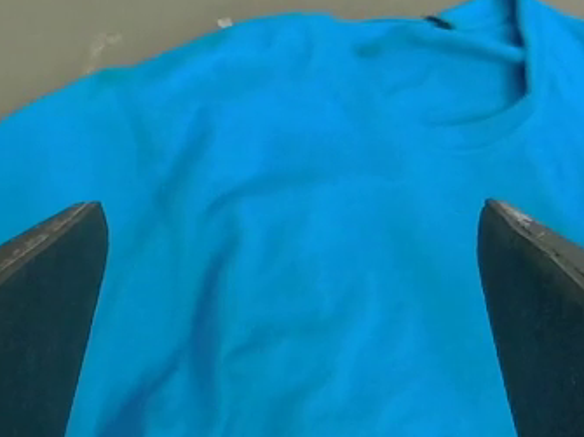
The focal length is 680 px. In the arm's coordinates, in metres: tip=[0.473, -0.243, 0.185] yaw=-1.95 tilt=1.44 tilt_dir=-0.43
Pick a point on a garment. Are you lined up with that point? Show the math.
Garment: at (292, 382)
Spot straight below the gripper: (154, 368)
Error right in the image ≈ 0.061 m
Error up in the image ≈ 0.002 m
Image right, in the arm's axes = (cos(yaw), sin(yaw)) = (cos(-1.95), sin(-1.95)) = (-0.370, -0.929)
Image up, in the arm's axes = (-sin(yaw), cos(yaw)) = (0.929, -0.370)
Move = error right * image right + error up * image up = 0.061 * (-0.370, -0.929) + 0.002 * (0.929, -0.370) = (-0.021, -0.057) m
New position = tip + move = (0.473, -0.243) + (-0.021, -0.057) = (0.452, -0.300) m
Length of the move = sqrt((-0.021)^2 + (-0.057)^2) = 0.061 m
Lined up (within 0.02 m)? 0.061 >= 0.02, so no
